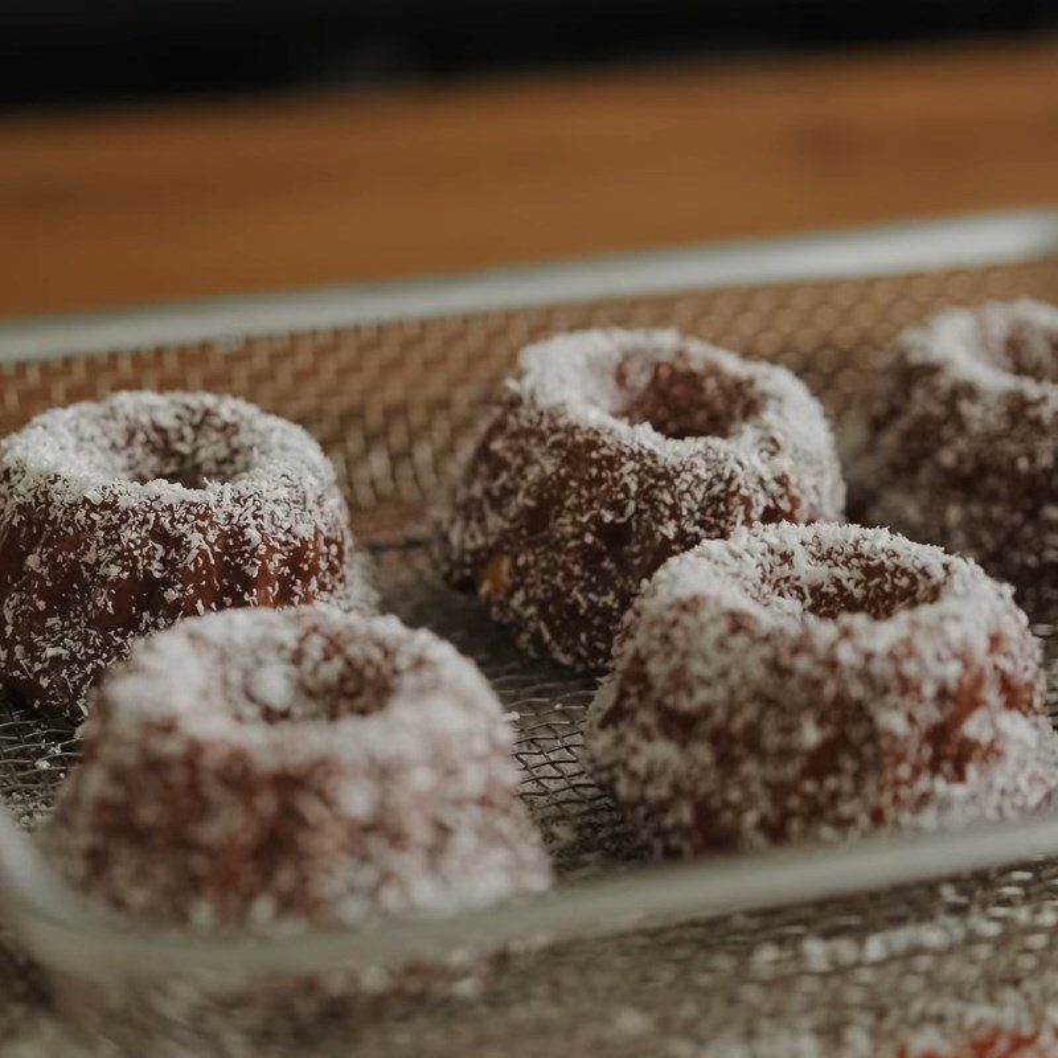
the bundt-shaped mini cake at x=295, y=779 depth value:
40.4 centimetres.
